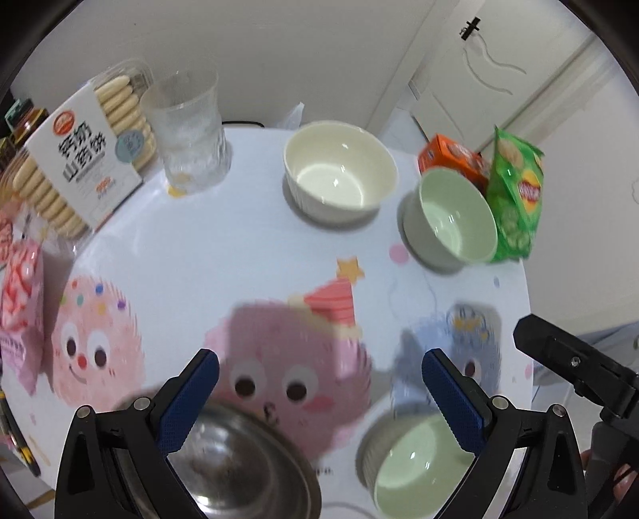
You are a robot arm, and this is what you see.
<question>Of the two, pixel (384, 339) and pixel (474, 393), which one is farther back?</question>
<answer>Pixel (384, 339).</answer>
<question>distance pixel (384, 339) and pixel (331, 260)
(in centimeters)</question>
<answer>Roughly 9.6 centimetres.</answer>
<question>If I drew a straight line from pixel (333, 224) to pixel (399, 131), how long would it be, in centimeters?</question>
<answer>Roughly 160.8 centimetres.</answer>
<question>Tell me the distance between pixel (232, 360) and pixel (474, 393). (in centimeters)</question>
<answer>Roughly 19.2 centimetres.</answer>
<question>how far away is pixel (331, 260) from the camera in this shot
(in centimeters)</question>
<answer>Roughly 24.6 centimetres.</answer>
